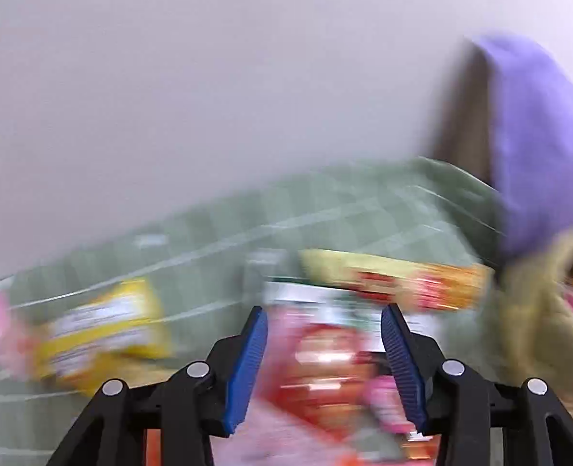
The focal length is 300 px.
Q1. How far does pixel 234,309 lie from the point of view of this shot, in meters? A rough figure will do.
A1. approximately 0.25 m

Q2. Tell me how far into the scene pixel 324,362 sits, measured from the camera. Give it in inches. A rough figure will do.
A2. approximately 7 in

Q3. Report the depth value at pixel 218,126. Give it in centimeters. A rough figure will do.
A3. approximately 22 cm

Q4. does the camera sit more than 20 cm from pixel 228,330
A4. yes

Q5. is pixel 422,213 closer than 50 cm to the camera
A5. yes

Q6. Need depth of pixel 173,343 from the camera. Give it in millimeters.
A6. approximately 222 mm

